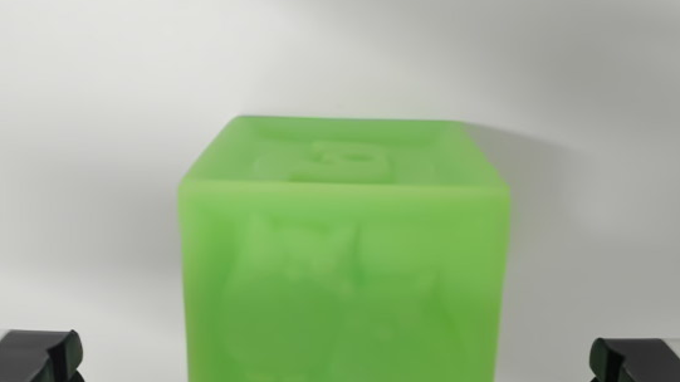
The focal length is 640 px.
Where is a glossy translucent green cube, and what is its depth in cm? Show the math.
Location: (346, 239)
Opposite edges: (185, 287), (501, 294)
Apparent span = √((501 - 185)² + (294 - 287)²) = 316 px
Physical span ≈ 5.4 cm
Distance = focal length × physical span / apparent span = 640 × 5.4 / 316 = 10.9 cm
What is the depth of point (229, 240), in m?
0.11
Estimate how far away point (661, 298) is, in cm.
16.5
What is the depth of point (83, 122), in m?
0.15
